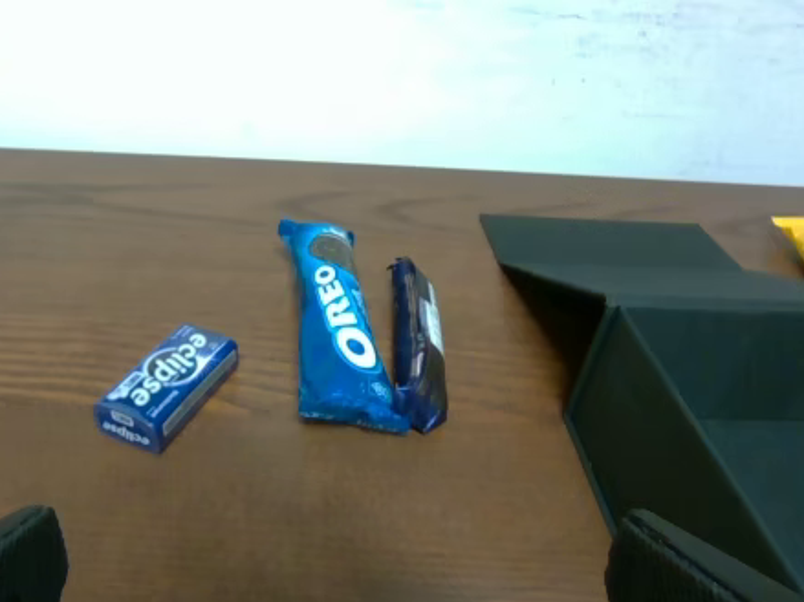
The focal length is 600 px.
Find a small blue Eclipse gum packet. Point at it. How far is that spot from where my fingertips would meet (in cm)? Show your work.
Where the fingertips would meet: pixel (327, 540), depth ~ 9.5 cm
Small blue Eclipse gum packet: pixel (151, 405), depth ~ 29.5 cm
Ahead = object depth - fingertip depth = 29.5 - 9.5 = 20.0 cm
Right of the fingertips ~ -8.9 cm
Down from the fingertips ~ 0.3 cm
Total distance = sqrt(ahead**2 + right**2 + down**2) = sqrt(20.0**2 + (-8.9)**2 + 0.3**2) = 21.9 cm
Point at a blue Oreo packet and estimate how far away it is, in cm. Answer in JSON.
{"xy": [347, 392], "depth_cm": 30.0}
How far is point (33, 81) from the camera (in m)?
0.578
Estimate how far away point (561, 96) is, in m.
0.594
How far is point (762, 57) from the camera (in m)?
0.577
